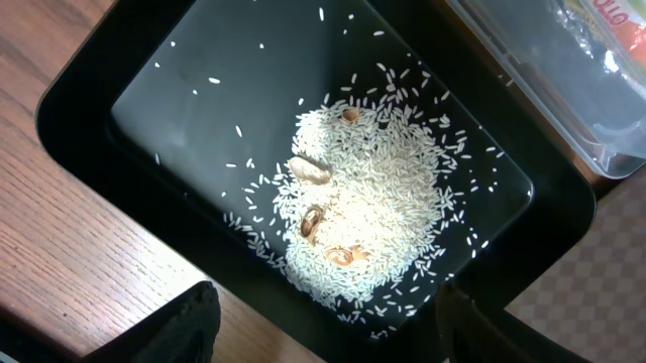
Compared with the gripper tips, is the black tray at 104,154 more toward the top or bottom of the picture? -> The black tray at 104,154 is nearer the top of the picture than the gripper tips.
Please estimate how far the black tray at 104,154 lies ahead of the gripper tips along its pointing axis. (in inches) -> To be level with the black tray at 104,154, the gripper must still advance 4 in.
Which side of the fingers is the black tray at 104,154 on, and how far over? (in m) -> In the left-right direction, the black tray at 104,154 is displaced from the claw by 0.13 m left.
